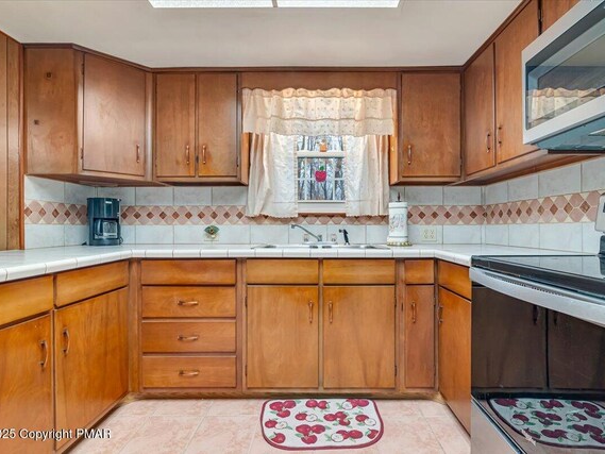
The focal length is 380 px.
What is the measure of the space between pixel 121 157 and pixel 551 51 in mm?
2302

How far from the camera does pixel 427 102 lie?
8.13 feet

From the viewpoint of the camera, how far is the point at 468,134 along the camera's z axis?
2.37 m

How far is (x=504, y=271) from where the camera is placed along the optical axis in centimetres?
128

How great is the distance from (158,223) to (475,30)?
236 cm

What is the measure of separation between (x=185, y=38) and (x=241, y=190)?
105 cm

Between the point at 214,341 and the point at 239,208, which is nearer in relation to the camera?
the point at 214,341

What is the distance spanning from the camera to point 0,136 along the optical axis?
6.93 ft

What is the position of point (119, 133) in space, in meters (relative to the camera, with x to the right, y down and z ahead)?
(-1.13, -0.58, 2.42)

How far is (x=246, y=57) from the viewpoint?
2.36 m

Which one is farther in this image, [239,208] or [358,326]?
[239,208]

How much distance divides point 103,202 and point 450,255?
217cm

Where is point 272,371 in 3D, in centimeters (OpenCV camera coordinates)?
(-17, 83, 220)

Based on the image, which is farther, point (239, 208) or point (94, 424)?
point (239, 208)

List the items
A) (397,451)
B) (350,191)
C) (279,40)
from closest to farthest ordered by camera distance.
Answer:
(397,451)
(279,40)
(350,191)

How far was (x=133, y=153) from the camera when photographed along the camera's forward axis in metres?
2.48

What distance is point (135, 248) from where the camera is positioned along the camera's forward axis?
235 centimetres

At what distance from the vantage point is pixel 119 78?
95.0 inches

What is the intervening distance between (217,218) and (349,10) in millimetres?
1623

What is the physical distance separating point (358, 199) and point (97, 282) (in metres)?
1.69

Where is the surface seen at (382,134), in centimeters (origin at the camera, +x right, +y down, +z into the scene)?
(53, -61, 251)

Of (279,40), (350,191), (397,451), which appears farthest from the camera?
(350,191)

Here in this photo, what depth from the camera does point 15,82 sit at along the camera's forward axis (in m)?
2.20
